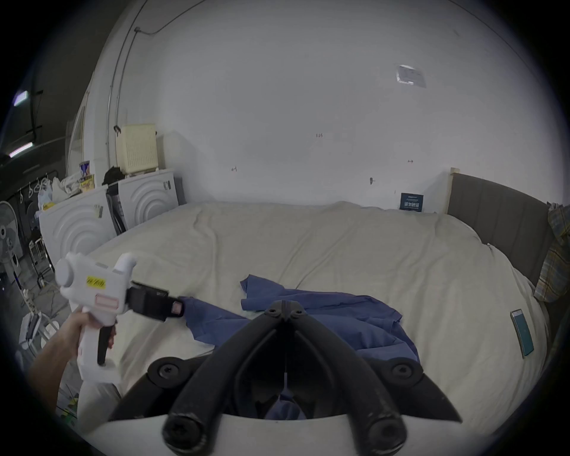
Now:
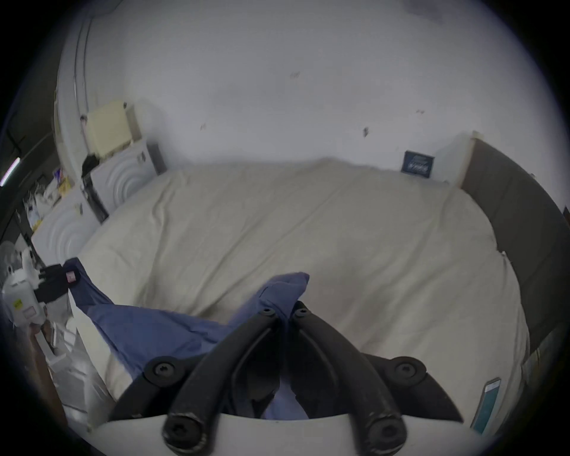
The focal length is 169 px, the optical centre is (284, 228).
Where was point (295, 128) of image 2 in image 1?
[317, 177]
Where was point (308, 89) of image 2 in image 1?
[329, 146]
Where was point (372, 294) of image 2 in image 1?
[407, 269]
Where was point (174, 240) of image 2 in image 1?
[230, 248]
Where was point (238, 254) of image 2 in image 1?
[303, 255]
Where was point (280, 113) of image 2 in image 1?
[306, 164]
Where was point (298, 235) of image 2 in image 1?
[344, 244]
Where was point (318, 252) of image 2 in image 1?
[362, 251]
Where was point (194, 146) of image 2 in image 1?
[222, 184]
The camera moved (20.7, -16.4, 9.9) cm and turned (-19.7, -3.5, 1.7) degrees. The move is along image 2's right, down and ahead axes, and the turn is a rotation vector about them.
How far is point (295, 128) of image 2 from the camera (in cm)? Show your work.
Match in image 1: (317, 177)
Lens distortion: too large to triangulate
Depth by eye ≈ 78.1 cm
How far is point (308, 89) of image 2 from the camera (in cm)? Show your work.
Match in image 1: (329, 146)
Lens distortion: too large to triangulate
Depth by eye ≈ 62.7 cm
